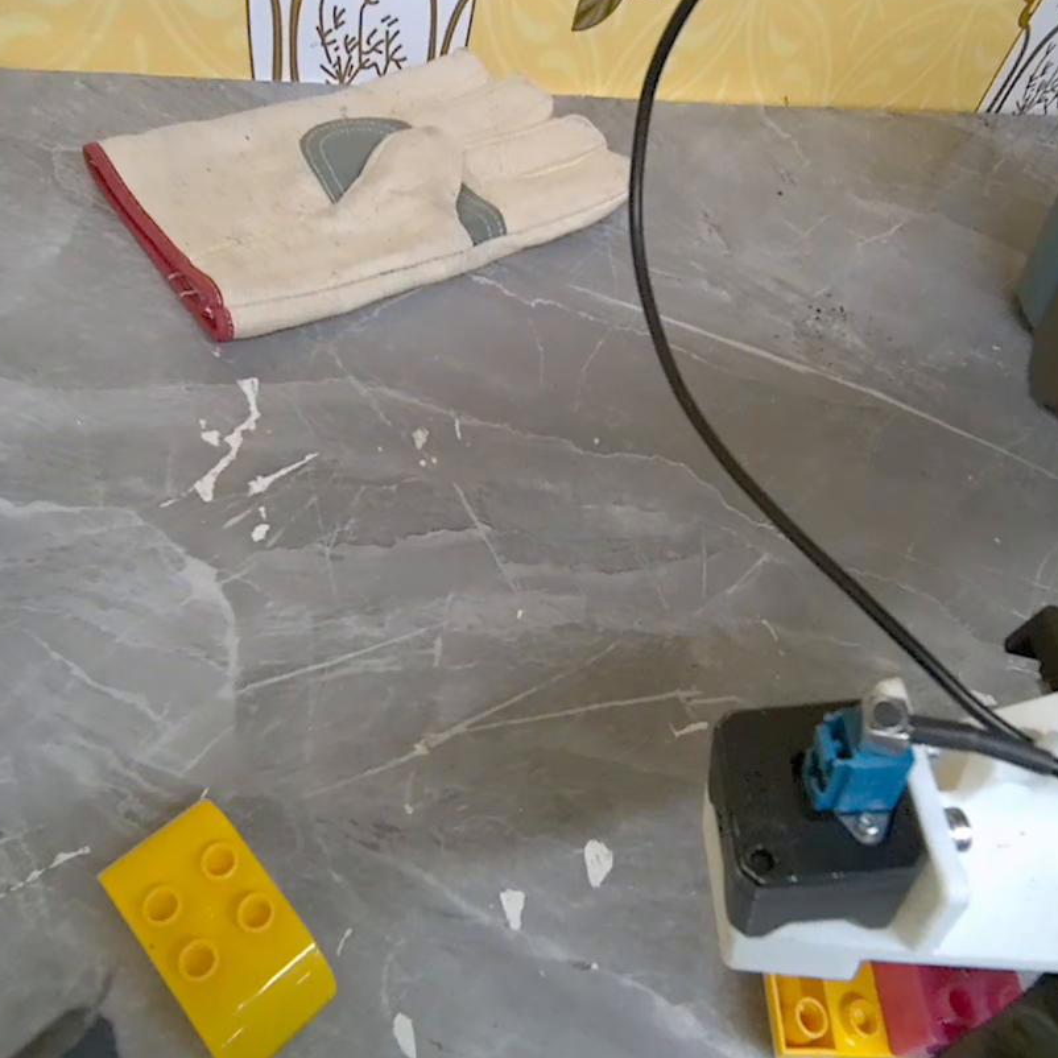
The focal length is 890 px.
| the loose yellow brick distance from viewpoint (cm) | 21.9 |
| the loose yellow brick overall length (cm) | 6.0 |
